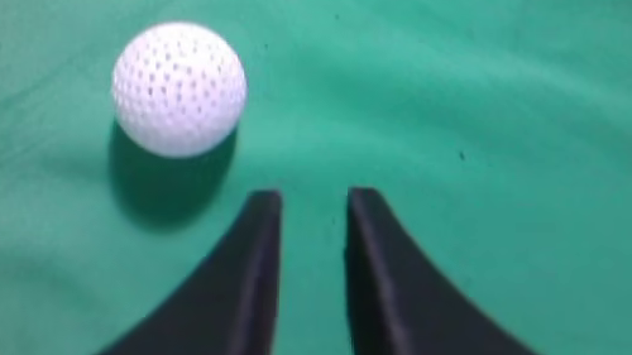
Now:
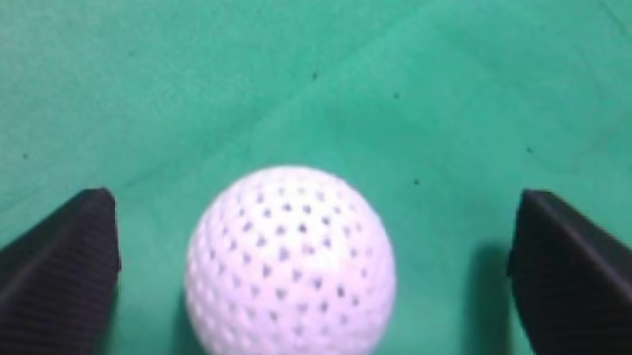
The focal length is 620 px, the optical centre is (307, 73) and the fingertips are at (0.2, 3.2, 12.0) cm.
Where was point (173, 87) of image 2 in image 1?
out of view
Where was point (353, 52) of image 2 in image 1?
out of view
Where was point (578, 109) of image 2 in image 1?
out of view
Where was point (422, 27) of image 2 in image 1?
out of view
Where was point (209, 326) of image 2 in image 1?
[126, 108]
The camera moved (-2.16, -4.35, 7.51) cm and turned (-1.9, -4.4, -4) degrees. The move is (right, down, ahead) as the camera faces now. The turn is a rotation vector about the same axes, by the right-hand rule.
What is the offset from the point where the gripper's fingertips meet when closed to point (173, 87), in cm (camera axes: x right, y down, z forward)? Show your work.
Match in image 1: out of view, so can't triangulate
Depth by eye ≈ 14.6 cm
Right of the camera = (x - centre x) × depth / focal length = (173 - 307) × 14.6 / 620 = -3.2 cm
Down from the camera = (y - centre y) × depth / focal length = (87 - 73) × 14.6 / 620 = 0.3 cm
From the fingertips = (right, down, depth) - fingertips = (-3.2, 0.3, 14.6) - (0.2, 3.2, 12.0) = (-3.4, -2.9, 2.6) cm
If I closed now, would that point be between the fingertips? no
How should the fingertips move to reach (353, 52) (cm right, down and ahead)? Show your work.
Match in image 1: out of view, so can't triangulate
Depth by eye ≈ 14.5 cm
Right of the camera = (x - centre x) × depth / focal length = (353 - 307) × 14.5 / 620 = 1.1 cm
Down from the camera = (y - centre y) × depth / focal length = (52 - 73) × 14.5 / 620 = -0.5 cm
From the fingertips = (right, down, depth) - fingertips = (1.1, -0.5, 14.5) - (0.2, 3.2, 12.0) = (0.9, -3.7, 2.5) cm
If I closed now, would that point be between the fingertips? no
